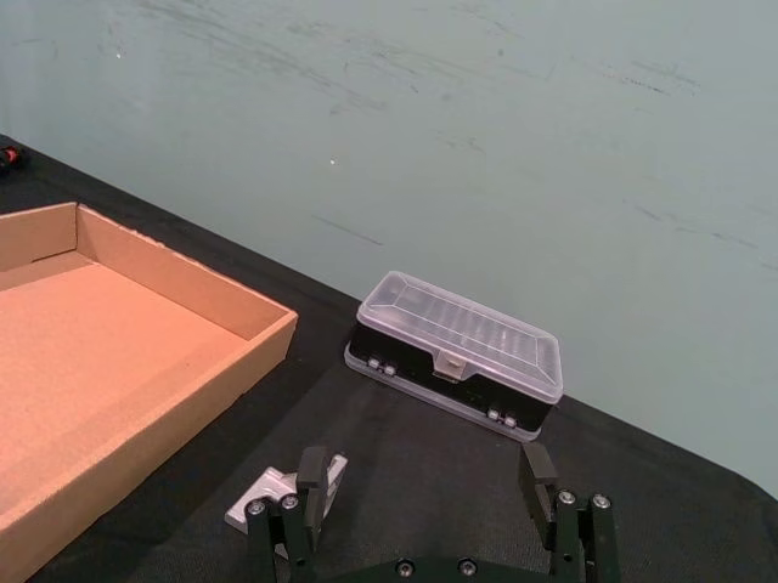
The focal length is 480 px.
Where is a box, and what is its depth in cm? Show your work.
Position in the image: (481, 364)
Edges: (357, 312), (559, 398)
Apparent size = √((559 - 357)² + (398 - 312)²) = 220 px
True size ≈ 15.3 cm
Depth = focal length · true size / apparent size = 480 · 15.3 / 220 = 33.4 cm
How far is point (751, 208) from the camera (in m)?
0.56
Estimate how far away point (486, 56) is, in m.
0.59
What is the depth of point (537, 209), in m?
0.64
